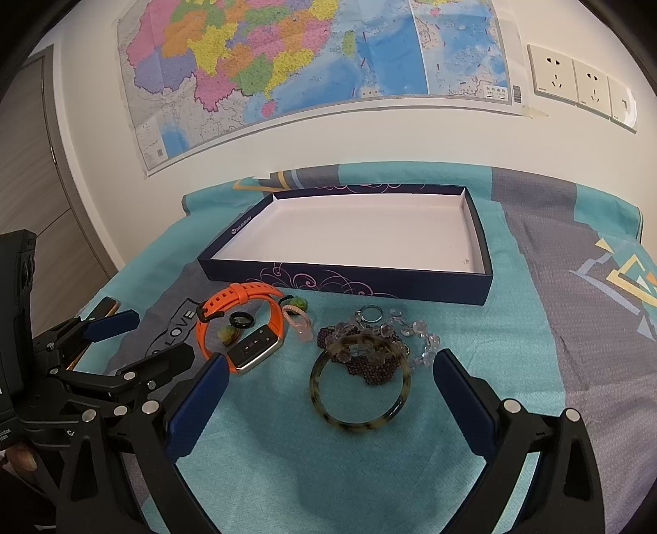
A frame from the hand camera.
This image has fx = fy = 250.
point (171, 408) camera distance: 6.4 cm
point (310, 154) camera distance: 41.2 cm
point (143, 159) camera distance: 54.5 cm
